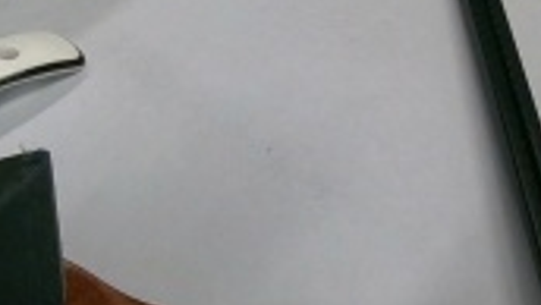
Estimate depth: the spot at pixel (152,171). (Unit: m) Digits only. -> 0.17
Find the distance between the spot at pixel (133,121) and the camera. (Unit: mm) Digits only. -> 178
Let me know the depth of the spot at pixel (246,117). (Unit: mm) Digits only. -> 183
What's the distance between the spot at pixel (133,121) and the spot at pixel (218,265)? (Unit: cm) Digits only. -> 5
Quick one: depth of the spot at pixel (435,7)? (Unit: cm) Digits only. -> 22
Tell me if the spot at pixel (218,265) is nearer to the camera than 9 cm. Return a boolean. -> False
